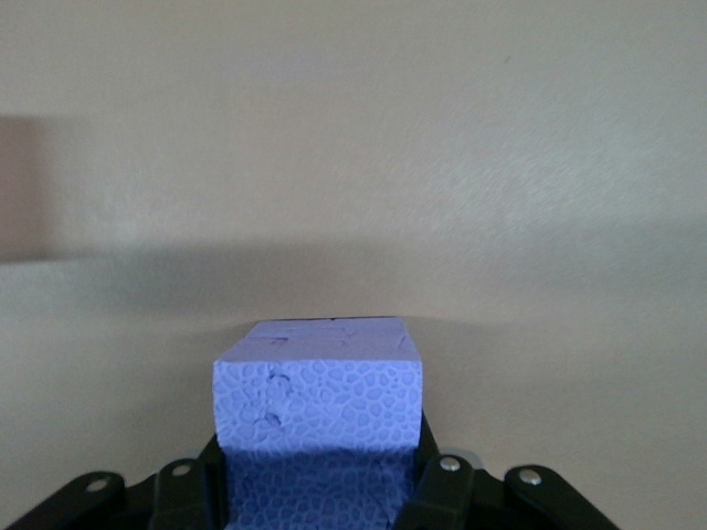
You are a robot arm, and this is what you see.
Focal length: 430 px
Of point 92,136 and the purple block @ 319,403, the lower depth value goes to the purple block @ 319,403.
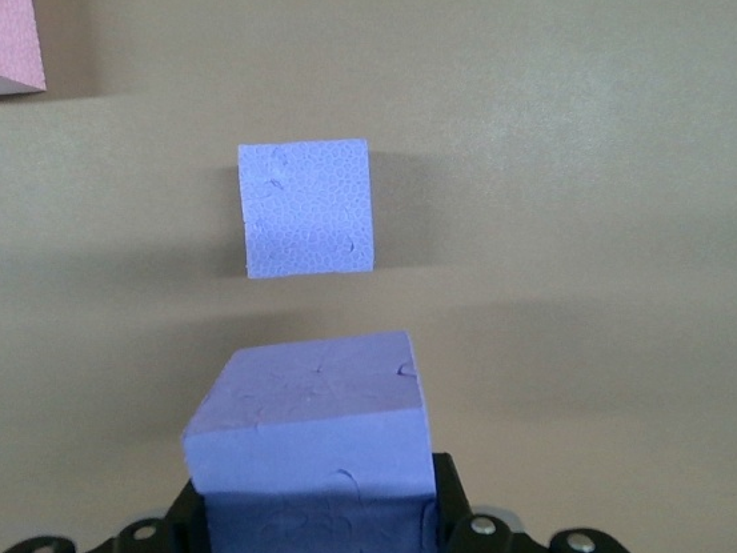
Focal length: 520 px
Of point 223,201 and the purple block @ 313,469, the lower depth value goes to the purple block @ 313,469.
